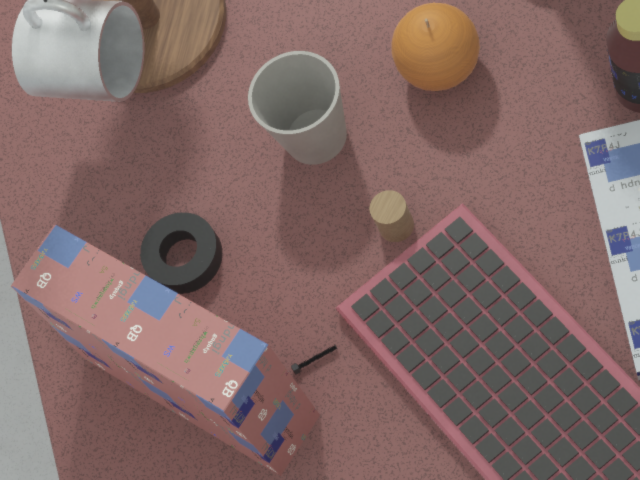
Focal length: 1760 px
camera to the spot at (368, 285) distance pls
Measure in centimeters. Round it. Spell it out.
one hundred thirty-eight centimetres
Given 200 centimetres, is the cylinder at (392, 216) nearer the camera than that? Write 1 for yes and 0 for no.
1
Between the spot at (355, 213) and the keyboard at (498, 360), what's the distance, in centimeters? Round it. Spell it out.
eighteen centimetres
What is the depth value of the box at (168, 348), in centimeters? Round it. Spell it out.
one hundred twenty-three centimetres
Compute the depth of the keyboard at (498, 360) in camera coordinates. Measure in centimeters. Round it. Spell it out.
one hundred thirty-three centimetres
From the bolt at (298, 367), how far is the cylinder at (392, 216), in centimeters? Round it. Spell it out.
fourteen centimetres
Camera-to-bolt at (298, 367) range, in centimeters? Round it. Spell it out.
one hundred thirty-seven centimetres
